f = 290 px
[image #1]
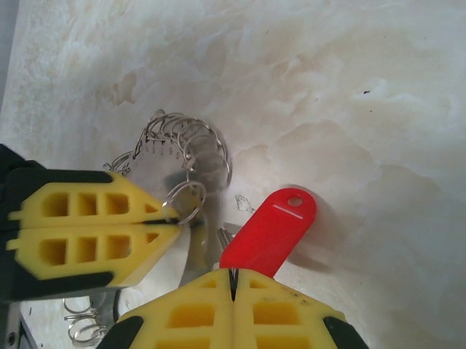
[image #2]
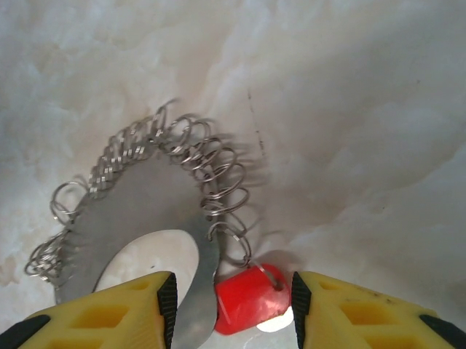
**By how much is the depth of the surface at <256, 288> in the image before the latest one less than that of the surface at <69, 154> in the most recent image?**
13.5 cm.

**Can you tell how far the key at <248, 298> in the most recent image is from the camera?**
12.2 cm.

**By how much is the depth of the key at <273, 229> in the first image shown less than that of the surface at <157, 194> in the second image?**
5.2 cm.

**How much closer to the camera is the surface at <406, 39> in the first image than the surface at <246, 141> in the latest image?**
3.1 cm.

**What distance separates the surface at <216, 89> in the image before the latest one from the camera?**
16.4 cm.

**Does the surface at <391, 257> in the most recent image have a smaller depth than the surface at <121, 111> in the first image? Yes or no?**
Yes.

